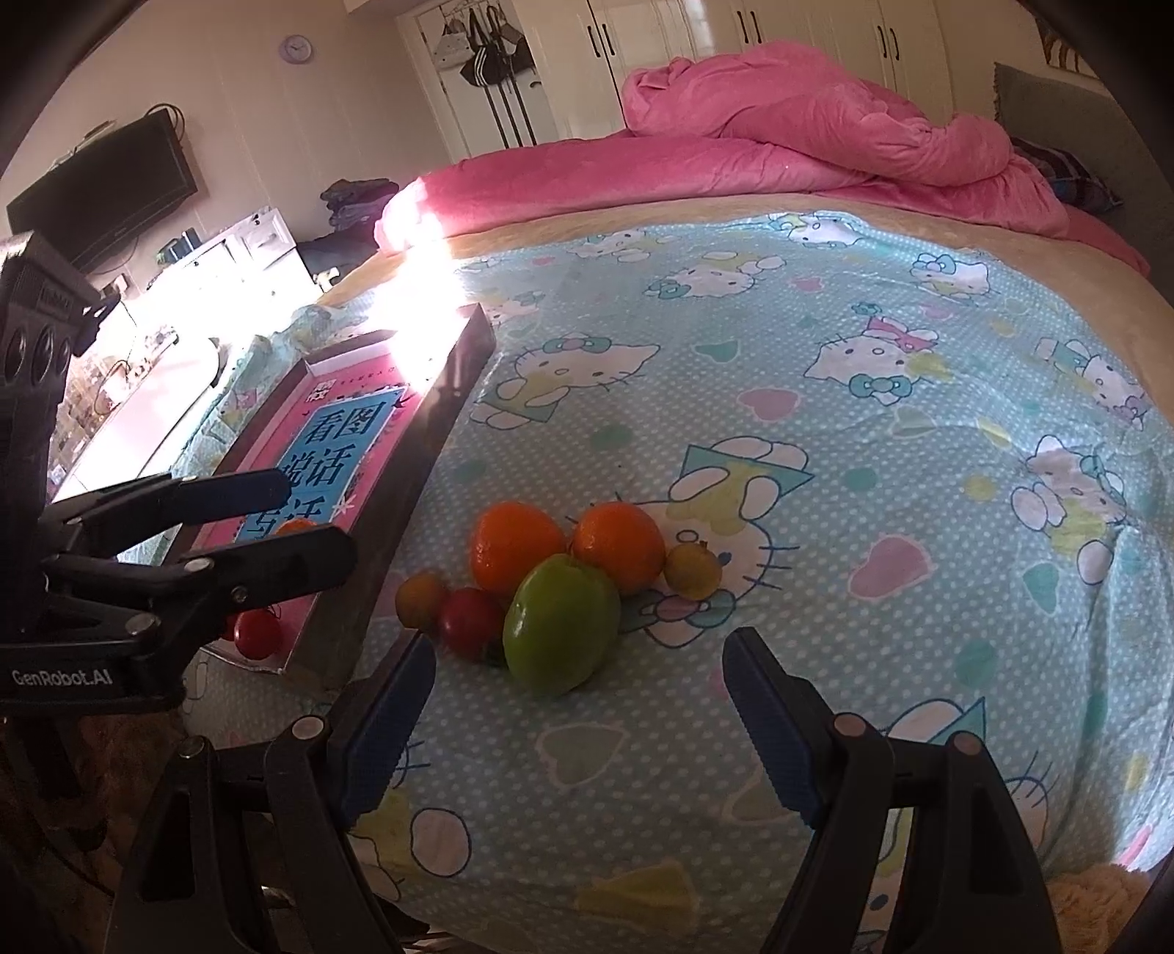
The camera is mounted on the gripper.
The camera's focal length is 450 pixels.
Input: Looking at the green apple at (560, 634), how wide is it? Use cm.
Output: about 4 centimeters
Input: Is the green apple at (560, 634) nearer the camera than the orange at (617, 538), or is it the reverse?
Output: the green apple
Input: Range to the pink quilt at (690, 140)? Use cm.
Output: about 56 centimeters
